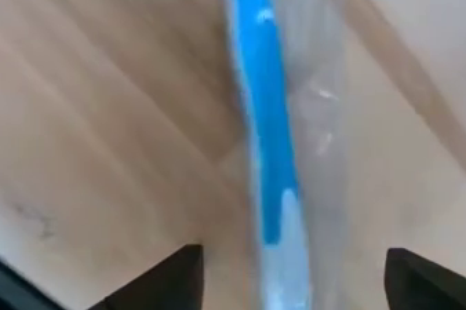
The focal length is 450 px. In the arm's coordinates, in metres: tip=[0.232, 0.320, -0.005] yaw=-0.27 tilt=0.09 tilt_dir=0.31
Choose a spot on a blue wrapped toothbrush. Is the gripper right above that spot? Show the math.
Blue wrapped toothbrush: pixel (268, 172)
Spot straight below the gripper: (297, 263)
Gap right in the image ≈ -0.009 m
Gap up in the image ≈ 0.024 m
Image right, in the arm's axes = (cos(yaw), sin(yaw)) = (cos(-0.27), sin(-0.27)) = (0.964, -0.267)
Image up, in the arm's axes = (-sin(yaw), cos(yaw)) = (0.267, 0.964)
Move = gap right · image right + gap up · image up = -0.009 · (0.964, -0.267) + 0.024 · (0.267, 0.964) = (-0.002, 0.026) m
Goal = tip + move = (0.232, 0.320) + (-0.002, 0.026) = (0.230, 0.346) m
Length of the move = √((-0.002)² + 0.026²) = 0.026 m
Lined up (within 0.02 m)? 0.026 ≥ 0.02, so no
